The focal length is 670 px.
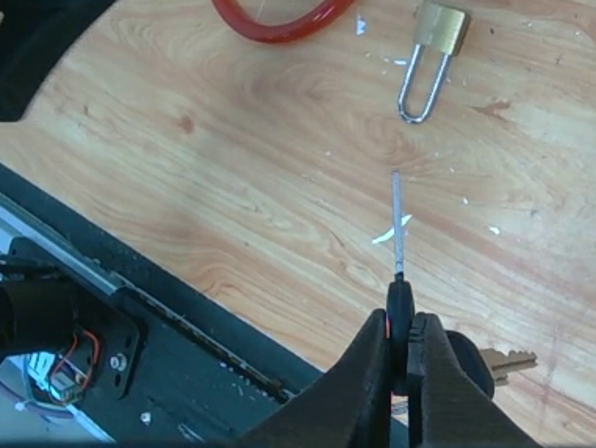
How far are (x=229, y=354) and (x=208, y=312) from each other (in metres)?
0.038

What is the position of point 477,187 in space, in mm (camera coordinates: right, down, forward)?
(107, -22, 391)

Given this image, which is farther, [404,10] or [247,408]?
[247,408]

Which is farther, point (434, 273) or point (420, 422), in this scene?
point (434, 273)

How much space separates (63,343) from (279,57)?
309mm

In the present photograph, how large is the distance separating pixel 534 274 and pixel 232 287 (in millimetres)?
239

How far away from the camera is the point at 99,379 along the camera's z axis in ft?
2.001

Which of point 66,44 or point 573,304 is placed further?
point 573,304

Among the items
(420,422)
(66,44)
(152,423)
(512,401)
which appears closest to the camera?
(420,422)

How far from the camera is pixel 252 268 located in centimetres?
50.8

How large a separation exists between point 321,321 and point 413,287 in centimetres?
7.9

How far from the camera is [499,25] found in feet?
1.258

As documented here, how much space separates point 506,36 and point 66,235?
0.462 meters

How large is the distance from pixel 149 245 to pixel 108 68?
0.525 feet

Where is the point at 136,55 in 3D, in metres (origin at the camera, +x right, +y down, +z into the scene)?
(-0.129, -0.139, 0.597)

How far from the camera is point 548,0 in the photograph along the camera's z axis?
1.195 feet

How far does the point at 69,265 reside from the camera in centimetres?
64.7

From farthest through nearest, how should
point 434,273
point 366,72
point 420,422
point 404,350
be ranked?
1. point 366,72
2. point 434,273
3. point 404,350
4. point 420,422

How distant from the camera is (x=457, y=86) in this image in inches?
15.77

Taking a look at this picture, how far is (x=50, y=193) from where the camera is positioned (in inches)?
26.54

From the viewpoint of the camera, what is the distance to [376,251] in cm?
43.7

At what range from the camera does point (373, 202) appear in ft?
1.441

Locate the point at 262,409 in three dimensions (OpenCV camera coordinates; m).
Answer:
(-0.024, 0.135, 0.501)
